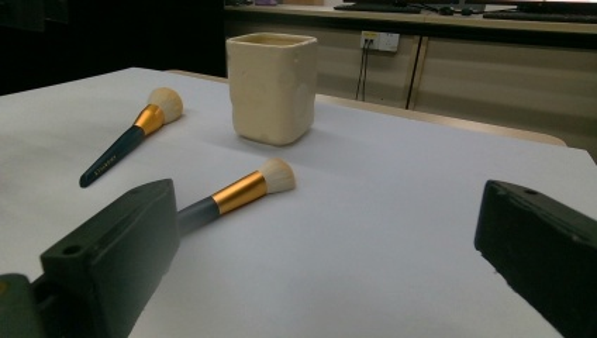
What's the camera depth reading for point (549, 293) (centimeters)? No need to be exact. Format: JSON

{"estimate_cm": 7}

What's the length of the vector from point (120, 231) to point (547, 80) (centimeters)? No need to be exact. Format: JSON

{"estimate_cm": 160}

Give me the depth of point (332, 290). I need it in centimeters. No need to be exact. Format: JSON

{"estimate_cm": 18}

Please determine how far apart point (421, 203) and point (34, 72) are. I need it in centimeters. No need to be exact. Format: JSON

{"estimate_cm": 137}

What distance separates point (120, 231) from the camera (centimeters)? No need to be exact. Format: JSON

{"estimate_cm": 6}

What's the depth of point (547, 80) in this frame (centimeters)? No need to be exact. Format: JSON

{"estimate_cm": 122}

